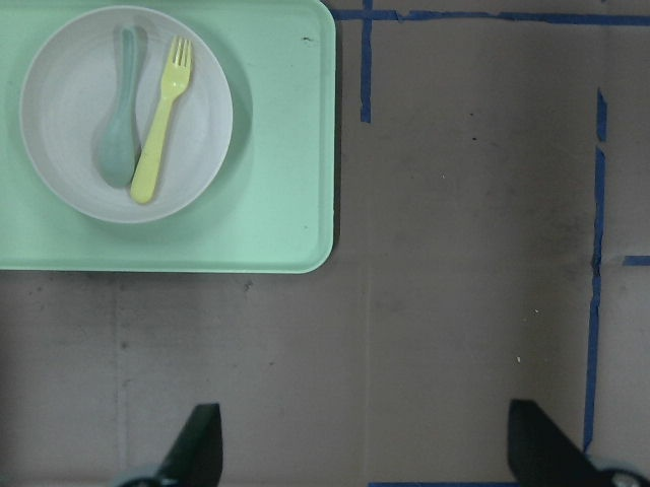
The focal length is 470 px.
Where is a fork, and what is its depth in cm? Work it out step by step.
Pixel: (177, 71)
Opposite edges: (138, 202), (187, 39)
Apparent size = √((187 - 138)² + (202 - 39)²) = 170 px
Actual size ≈ 15.9 cm
Distance from the camera = focal length × actual size / apparent size = 470 × 15.9 / 170 = 44.0 cm
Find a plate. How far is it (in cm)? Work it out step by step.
Pixel: (68, 96)
Opposite edges: (20, 114), (232, 114)
Apparent size = 232 - 20 = 212 px
Actual size ≈ 19.2 cm
Distance from the camera = focal length × actual size / apparent size = 470 × 19.2 / 212 = 42.6 cm
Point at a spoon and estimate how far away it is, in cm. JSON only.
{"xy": [118, 146], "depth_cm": 45.1}
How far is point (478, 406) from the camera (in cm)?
47.8
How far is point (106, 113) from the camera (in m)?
0.45
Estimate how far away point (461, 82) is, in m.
0.46
